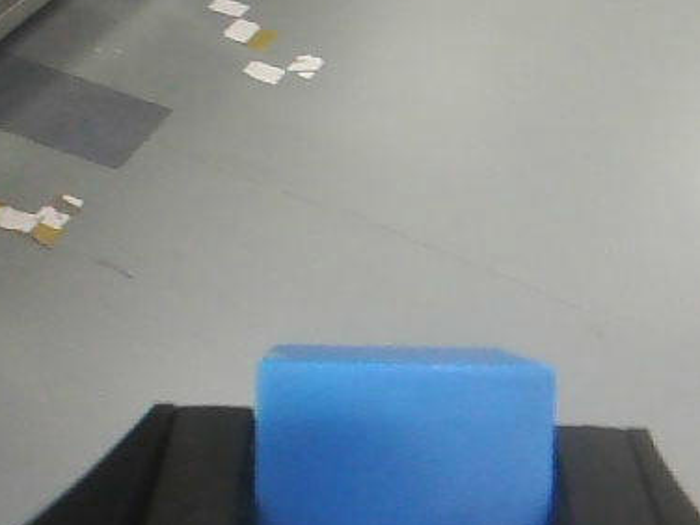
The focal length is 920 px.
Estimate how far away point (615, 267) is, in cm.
143.2
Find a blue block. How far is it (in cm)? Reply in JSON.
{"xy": [406, 458], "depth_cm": 11.7}
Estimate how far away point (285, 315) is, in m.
1.304
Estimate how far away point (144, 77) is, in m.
1.582
